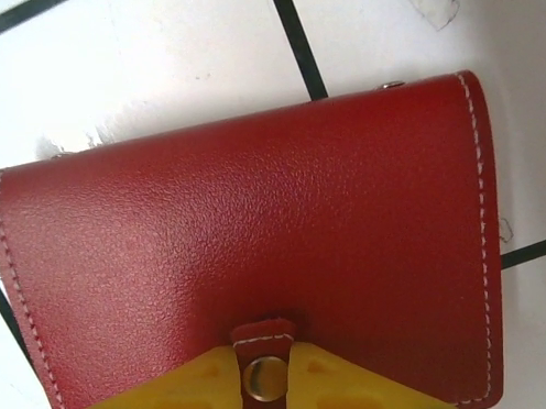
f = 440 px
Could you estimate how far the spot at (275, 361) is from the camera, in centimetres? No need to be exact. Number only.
8
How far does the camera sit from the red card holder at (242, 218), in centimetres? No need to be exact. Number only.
9
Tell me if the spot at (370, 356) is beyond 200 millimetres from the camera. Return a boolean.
false
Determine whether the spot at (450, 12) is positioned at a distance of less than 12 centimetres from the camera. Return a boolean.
true
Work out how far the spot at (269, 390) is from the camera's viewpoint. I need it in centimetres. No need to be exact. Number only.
8
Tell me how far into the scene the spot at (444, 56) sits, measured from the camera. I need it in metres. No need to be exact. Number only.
0.10
